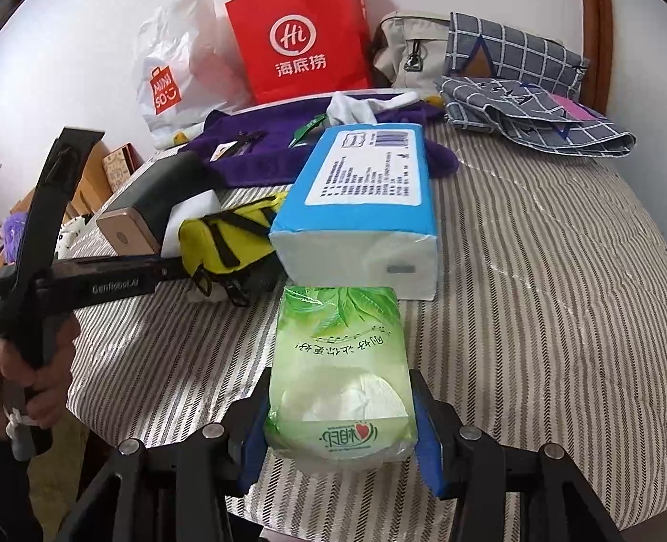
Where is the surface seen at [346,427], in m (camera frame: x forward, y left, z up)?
(0.086, -0.004, -0.051)

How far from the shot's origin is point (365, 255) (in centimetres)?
15.2

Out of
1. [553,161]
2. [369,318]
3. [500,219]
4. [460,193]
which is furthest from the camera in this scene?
[553,161]

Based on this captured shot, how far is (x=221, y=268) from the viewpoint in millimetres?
179

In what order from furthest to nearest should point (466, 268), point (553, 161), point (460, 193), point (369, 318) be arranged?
1. point (553, 161)
2. point (460, 193)
3. point (466, 268)
4. point (369, 318)

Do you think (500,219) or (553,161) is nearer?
(500,219)

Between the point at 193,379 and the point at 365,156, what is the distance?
18.8cm

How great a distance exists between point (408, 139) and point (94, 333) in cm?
33.4

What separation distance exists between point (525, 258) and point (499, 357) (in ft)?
0.288

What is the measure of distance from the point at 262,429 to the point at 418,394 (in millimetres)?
55

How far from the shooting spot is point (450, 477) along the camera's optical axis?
0.058m

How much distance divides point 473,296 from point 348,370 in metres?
0.113

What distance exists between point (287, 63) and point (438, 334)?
52.7 centimetres

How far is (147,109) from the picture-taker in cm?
49.0

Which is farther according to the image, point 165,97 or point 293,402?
point 165,97

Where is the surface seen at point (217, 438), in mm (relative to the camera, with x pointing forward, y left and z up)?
(69, 33, -46)

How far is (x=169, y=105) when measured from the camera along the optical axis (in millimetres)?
467

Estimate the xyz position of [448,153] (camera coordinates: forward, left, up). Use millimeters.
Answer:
(262, -113, 120)

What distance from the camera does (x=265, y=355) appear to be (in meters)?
0.171

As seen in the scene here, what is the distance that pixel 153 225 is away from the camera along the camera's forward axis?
24.7cm

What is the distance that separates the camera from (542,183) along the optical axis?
246mm

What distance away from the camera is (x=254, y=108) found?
1.525 feet

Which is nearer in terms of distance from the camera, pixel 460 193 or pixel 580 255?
pixel 580 255
